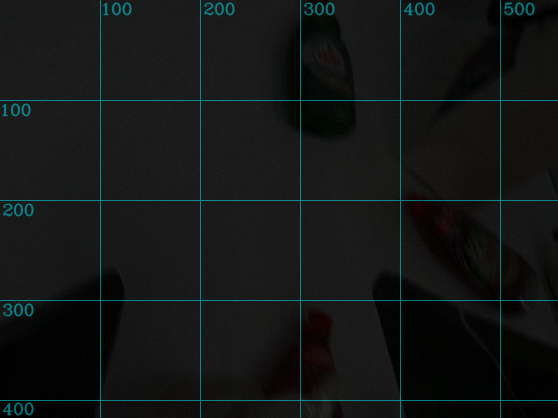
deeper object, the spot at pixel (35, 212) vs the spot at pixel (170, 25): the spot at pixel (170, 25)
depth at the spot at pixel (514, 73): 51.7 centimeters
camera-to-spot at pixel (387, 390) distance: 46.7 centimeters
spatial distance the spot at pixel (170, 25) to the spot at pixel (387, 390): 46.7 centimeters
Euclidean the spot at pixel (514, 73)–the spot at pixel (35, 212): 52.4 centimeters
